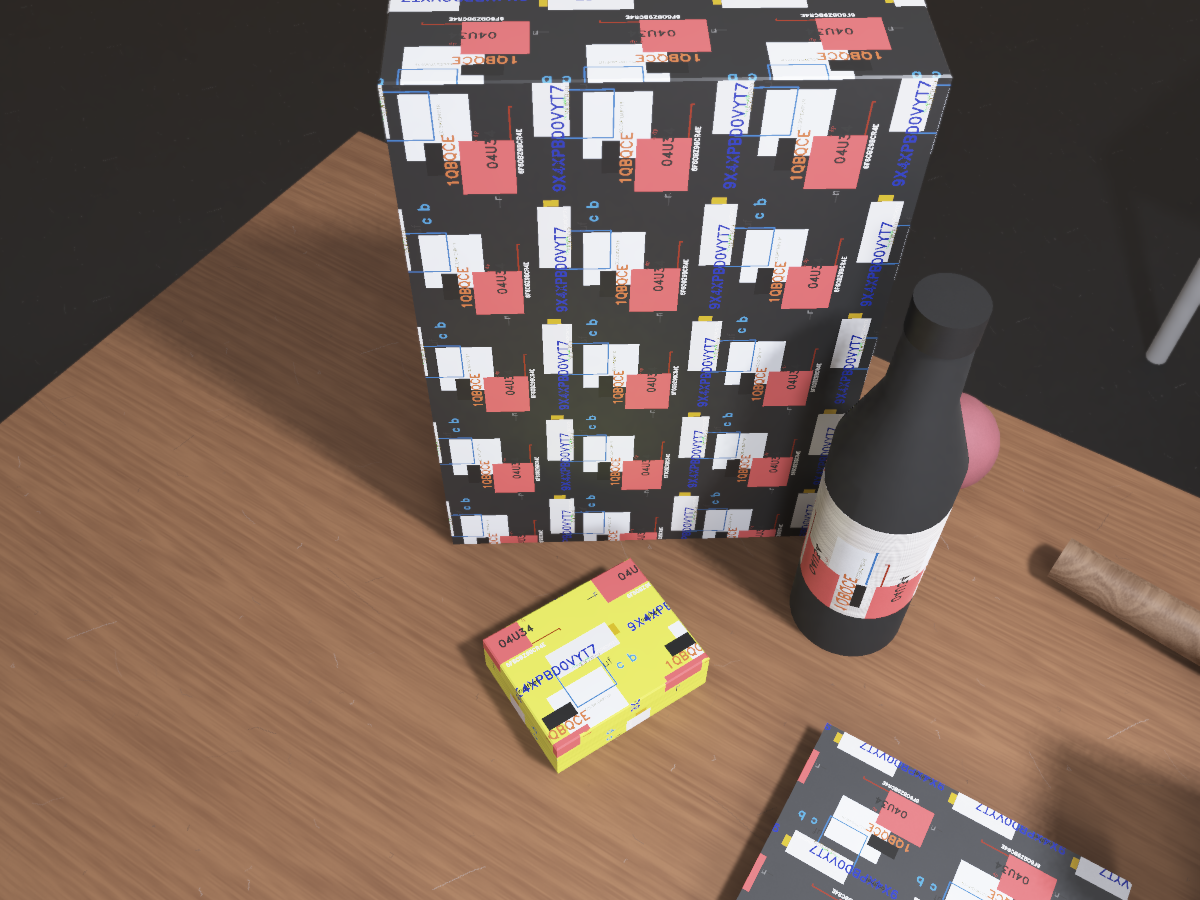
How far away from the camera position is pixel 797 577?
0.603 m

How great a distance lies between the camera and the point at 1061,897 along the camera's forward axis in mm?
519

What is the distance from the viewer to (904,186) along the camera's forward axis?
45.6 cm

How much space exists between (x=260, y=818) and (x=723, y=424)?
29.1 centimetres

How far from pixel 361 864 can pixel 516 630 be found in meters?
0.130

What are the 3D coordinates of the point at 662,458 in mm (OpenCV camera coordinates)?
(32, 4, 591)

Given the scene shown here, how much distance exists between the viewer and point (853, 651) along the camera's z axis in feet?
1.978

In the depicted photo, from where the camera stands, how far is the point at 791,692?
0.595 metres

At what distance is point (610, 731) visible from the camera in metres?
0.567

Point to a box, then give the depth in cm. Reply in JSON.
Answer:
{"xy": [595, 663], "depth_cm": 57.2}

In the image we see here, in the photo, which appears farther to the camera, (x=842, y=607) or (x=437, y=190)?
(x=842, y=607)

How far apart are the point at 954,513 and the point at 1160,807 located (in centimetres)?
18.4

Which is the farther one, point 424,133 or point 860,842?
point 860,842

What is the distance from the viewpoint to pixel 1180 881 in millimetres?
538

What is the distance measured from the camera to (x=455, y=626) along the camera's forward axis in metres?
0.616

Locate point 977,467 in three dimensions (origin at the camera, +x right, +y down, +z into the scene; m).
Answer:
(0.207, 0.010, 0.638)

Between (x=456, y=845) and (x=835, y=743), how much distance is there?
0.187m

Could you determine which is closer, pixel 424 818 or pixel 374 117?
pixel 424 818
